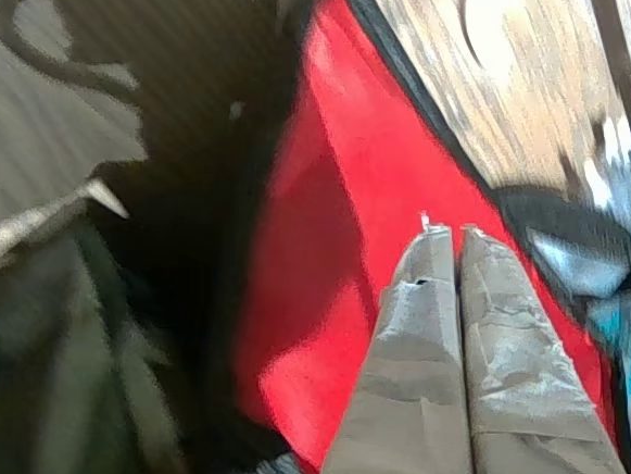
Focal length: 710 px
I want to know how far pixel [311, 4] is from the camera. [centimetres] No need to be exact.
It's roughly 25 cm from the lens.
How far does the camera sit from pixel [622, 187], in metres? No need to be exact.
I'd say 0.36 m.
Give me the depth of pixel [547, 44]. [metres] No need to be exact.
Its depth is about 0.31 m.
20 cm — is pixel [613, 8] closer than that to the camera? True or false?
false
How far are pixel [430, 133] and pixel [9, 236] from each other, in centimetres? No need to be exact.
16 cm
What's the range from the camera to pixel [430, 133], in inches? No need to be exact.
Around 11 in.
